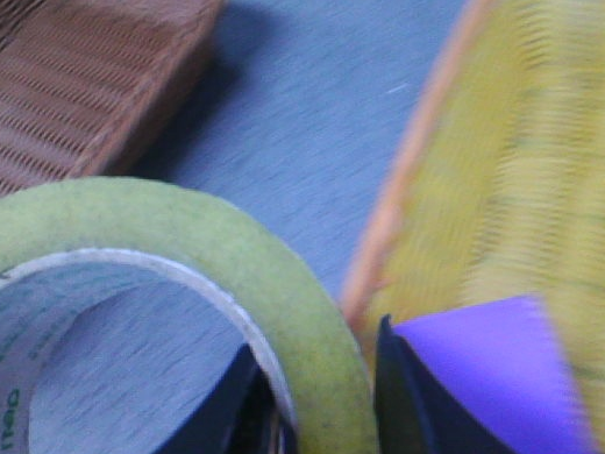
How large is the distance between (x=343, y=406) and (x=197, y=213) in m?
0.041

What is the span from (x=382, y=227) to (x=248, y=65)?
0.217 metres

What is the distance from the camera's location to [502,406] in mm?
207

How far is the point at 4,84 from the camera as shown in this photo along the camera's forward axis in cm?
44.9

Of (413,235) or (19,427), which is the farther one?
(413,235)

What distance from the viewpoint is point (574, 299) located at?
294 millimetres

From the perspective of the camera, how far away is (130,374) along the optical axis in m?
0.326

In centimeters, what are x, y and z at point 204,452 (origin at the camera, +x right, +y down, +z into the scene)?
(-1.3, 3.0, 7.7)

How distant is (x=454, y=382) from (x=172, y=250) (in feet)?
0.490

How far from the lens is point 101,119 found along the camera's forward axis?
41.4cm

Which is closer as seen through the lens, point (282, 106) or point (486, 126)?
point (486, 126)

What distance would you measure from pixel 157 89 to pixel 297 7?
6.85 inches

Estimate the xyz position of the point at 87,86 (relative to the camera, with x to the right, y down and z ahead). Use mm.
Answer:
(-161, -105, 435)

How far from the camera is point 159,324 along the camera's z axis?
1.113ft

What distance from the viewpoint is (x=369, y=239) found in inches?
10.99

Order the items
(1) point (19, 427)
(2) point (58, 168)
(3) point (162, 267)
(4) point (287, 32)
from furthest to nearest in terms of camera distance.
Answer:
1. (4) point (287, 32)
2. (2) point (58, 168)
3. (1) point (19, 427)
4. (3) point (162, 267)

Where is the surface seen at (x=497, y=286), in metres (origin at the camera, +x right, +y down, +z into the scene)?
(0.106, 0.033, 0.310)

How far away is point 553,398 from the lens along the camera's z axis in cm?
20.6

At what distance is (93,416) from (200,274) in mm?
259

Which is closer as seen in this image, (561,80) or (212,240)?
(212,240)

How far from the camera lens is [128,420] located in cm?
31.2

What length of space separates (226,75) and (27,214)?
0.359 meters

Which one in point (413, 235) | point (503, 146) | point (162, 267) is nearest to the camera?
point (162, 267)
